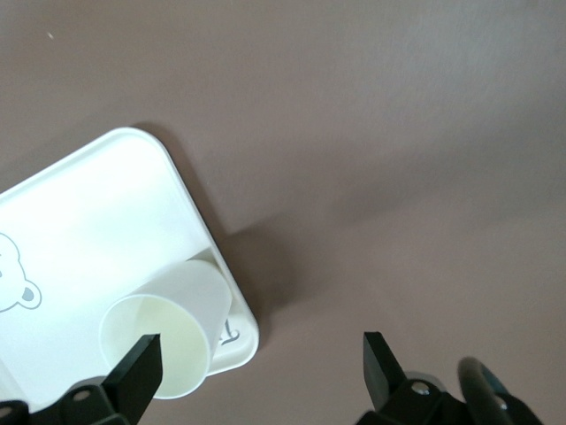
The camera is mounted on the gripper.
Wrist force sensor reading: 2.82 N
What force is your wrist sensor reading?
Your wrist force sensor is reading 2.82 N.
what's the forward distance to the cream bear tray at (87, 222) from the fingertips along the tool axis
Roughly 0.130 m.
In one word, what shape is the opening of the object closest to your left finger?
Round
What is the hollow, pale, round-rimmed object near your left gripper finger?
A white cup
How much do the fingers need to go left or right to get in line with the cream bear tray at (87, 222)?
Left 0.154 m.
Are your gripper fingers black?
Yes, your gripper fingers are black.
